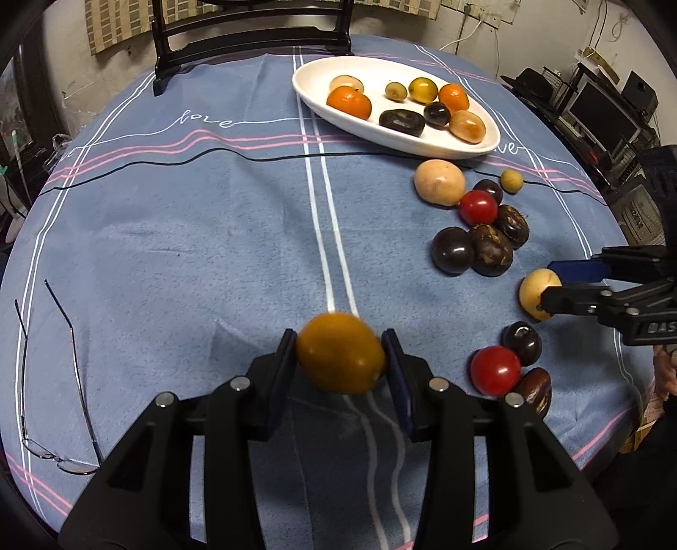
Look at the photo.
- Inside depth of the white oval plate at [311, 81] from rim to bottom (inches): 1.1
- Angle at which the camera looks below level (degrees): 61
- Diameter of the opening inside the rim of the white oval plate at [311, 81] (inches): 9.6
